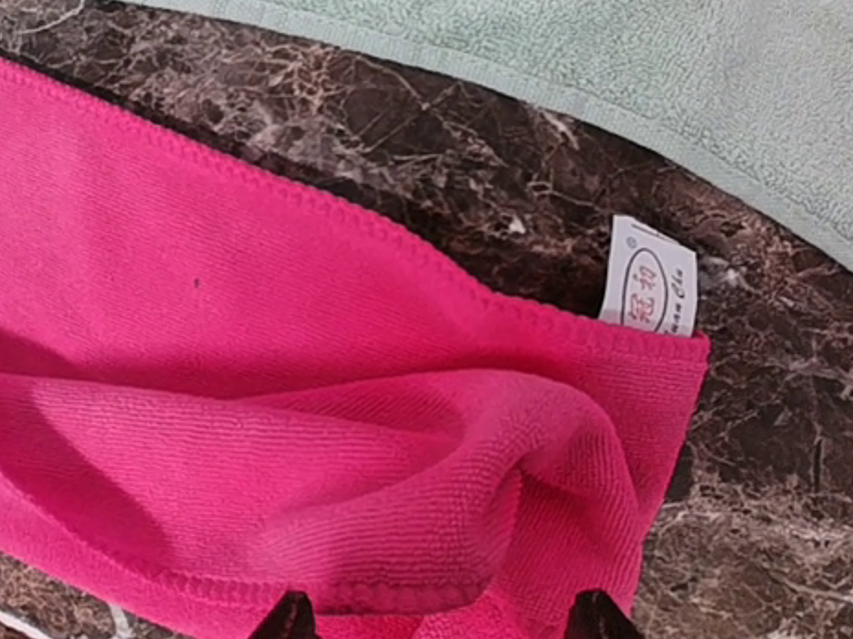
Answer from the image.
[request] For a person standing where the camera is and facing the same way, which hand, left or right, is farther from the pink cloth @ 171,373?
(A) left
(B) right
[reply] B
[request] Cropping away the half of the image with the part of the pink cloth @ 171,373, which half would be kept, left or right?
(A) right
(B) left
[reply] A
